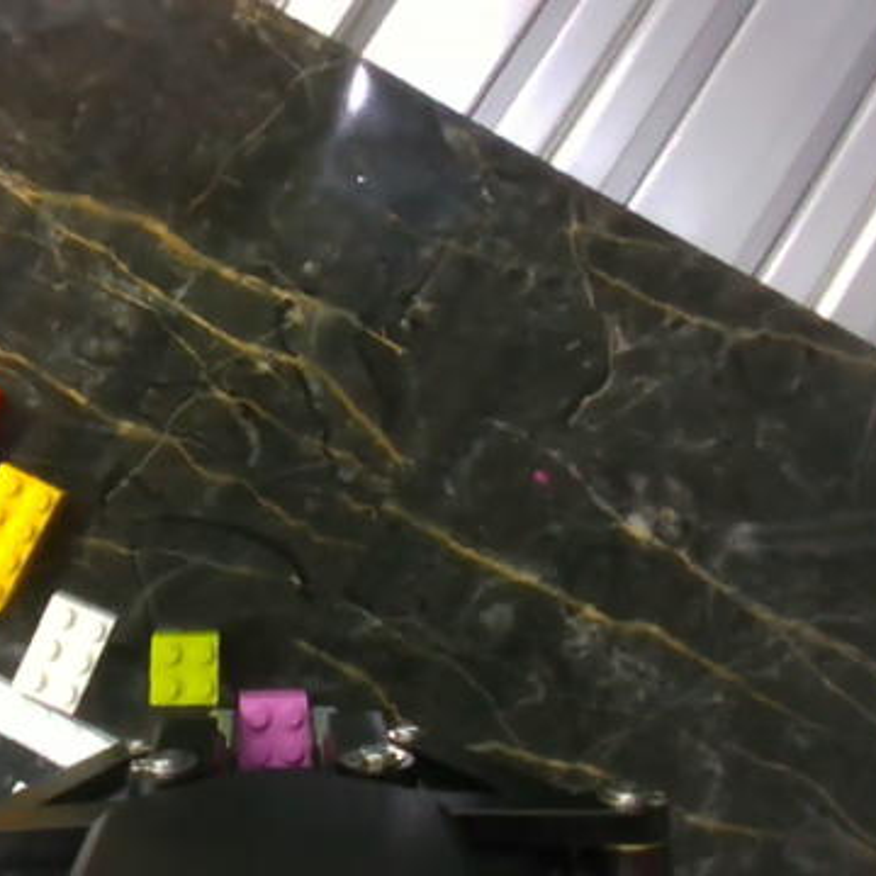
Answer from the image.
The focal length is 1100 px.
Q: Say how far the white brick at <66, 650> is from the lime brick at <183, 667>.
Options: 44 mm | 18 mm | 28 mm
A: 28 mm
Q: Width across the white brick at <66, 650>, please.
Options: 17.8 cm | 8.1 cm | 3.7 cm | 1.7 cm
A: 1.7 cm
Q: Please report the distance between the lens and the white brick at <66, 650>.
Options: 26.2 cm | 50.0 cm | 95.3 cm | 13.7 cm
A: 26.2 cm
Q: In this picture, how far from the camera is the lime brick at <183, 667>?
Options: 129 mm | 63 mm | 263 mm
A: 263 mm
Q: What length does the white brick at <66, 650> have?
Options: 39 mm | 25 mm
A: 25 mm
